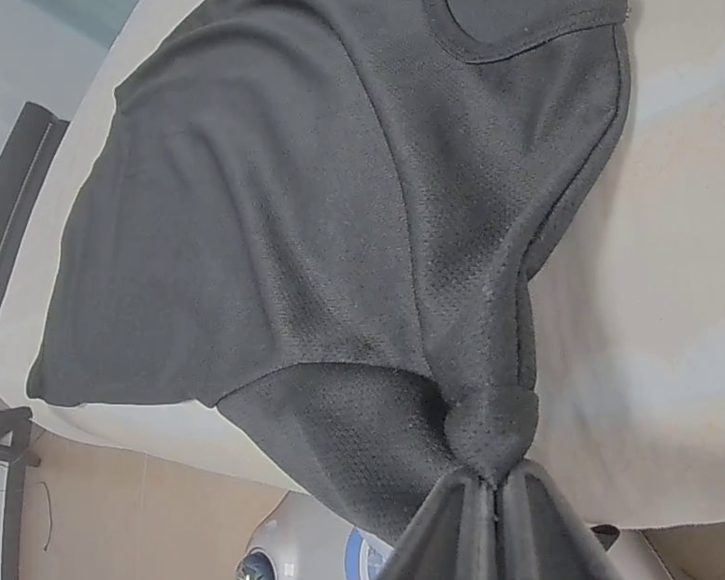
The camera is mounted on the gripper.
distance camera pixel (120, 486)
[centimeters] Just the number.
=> 135
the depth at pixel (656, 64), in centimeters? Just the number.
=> 11
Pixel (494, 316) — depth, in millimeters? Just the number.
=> 112
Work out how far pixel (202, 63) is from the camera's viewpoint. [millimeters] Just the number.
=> 367
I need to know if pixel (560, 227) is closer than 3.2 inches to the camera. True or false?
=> False.
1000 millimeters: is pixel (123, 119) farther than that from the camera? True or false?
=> False.
